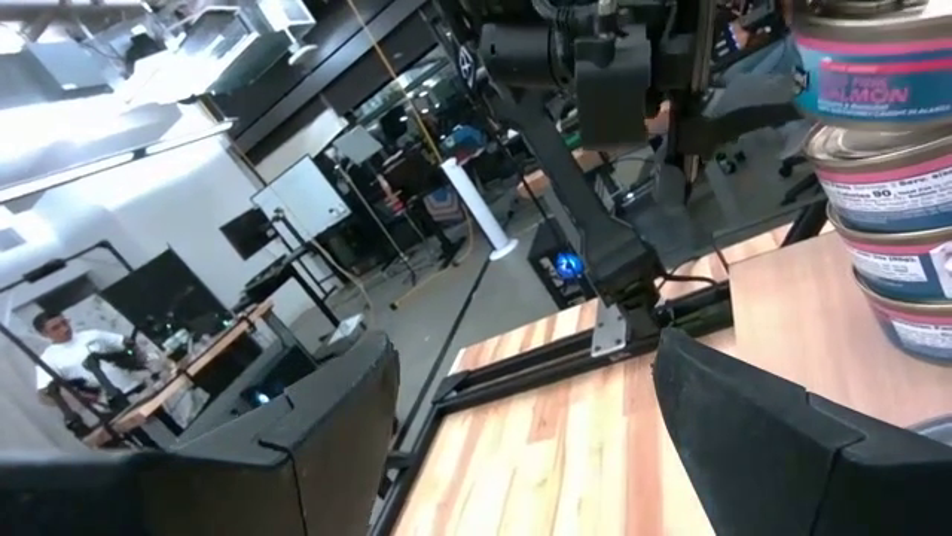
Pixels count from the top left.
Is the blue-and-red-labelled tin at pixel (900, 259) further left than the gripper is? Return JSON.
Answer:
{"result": false}
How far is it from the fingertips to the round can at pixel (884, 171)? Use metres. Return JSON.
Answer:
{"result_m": 0.199}
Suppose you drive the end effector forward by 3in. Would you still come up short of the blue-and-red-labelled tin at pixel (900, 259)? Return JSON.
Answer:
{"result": true}
